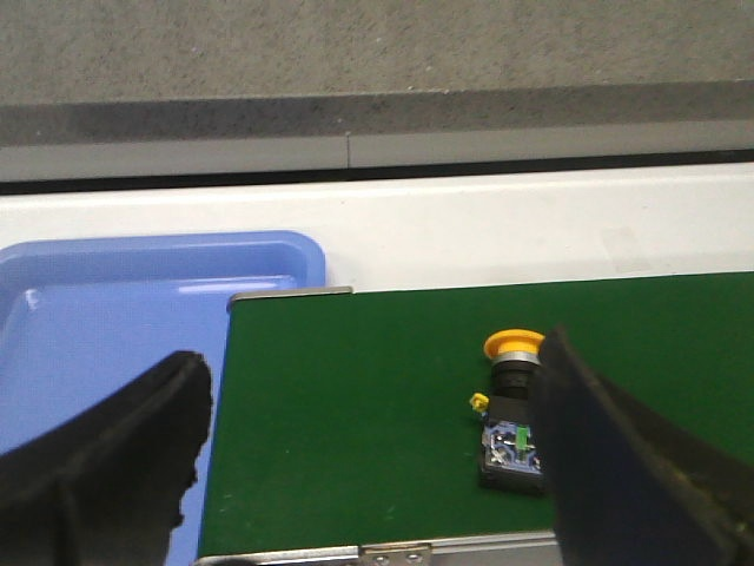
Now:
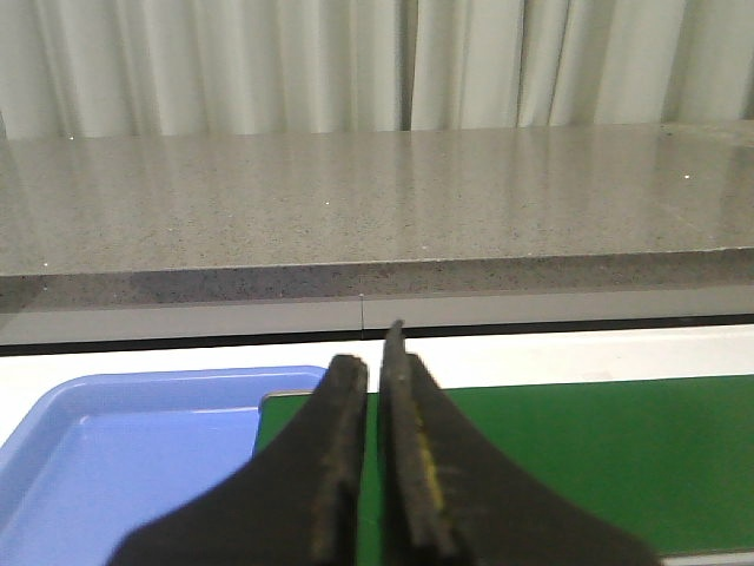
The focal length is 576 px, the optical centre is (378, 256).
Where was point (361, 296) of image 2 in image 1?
[347, 135]
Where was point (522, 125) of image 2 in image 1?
out of view
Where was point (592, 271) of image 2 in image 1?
[635, 104]
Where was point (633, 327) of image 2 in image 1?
[666, 164]
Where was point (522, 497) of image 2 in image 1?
on the gripper
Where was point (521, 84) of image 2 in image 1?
out of view
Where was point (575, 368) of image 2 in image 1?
[595, 223]
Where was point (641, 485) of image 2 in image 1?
hidden
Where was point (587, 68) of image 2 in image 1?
out of view
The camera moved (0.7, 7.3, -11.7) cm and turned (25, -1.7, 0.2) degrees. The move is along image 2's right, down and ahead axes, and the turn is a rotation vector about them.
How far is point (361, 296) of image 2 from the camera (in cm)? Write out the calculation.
Same point in image 1: (347, 135)
Lens distortion: small
Without the rotation = (347, 135) rotated by (-25, 1.7, -0.2) degrees = (364, 391)
Parallax in y = 391 - 296 = 95 px
Pixels from centre = 391 - 256 = 135 px
Depth = (focal length · move down - pixels from centre · move ahead) / parallax = (576 · 7.3 - 135 · (-11.7)) / 95 = (4204.8 - (-1579.5)) / 95 = 5784.3 / 95 = 60.9 cm
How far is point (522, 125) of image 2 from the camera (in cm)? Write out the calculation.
Same point in image 1: out of view, so can't triangulate
Depth by eye ≈ 116.2 cm
